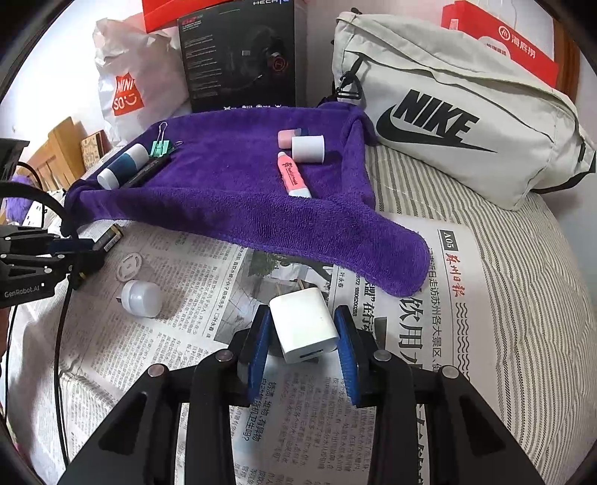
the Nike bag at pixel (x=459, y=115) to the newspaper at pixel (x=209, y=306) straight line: 28.1 centimeters
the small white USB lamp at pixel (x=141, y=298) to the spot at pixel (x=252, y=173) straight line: 15.3 centimeters
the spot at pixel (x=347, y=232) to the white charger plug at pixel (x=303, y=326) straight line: 5.9 centimeters
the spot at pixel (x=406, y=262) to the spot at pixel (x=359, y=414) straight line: 8.6 centimeters
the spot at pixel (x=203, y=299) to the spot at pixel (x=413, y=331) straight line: 12.9 centimeters
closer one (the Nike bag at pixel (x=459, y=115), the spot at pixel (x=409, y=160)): the Nike bag at pixel (x=459, y=115)
